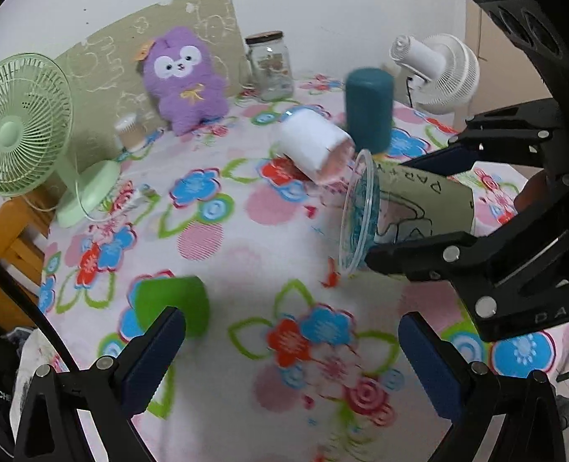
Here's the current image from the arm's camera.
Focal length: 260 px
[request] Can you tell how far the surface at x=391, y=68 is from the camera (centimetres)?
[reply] Maybe 70.6 centimetres.
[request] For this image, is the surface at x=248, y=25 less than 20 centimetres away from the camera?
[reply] no
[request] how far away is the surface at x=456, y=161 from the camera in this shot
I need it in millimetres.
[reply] Roughly 128 millimetres.
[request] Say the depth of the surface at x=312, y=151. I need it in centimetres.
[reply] The surface at x=312, y=151 sits about 24.3 centimetres away.
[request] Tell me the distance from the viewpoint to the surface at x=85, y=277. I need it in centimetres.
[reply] About 25.9 centimetres from the camera.
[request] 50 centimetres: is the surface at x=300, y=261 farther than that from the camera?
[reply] no
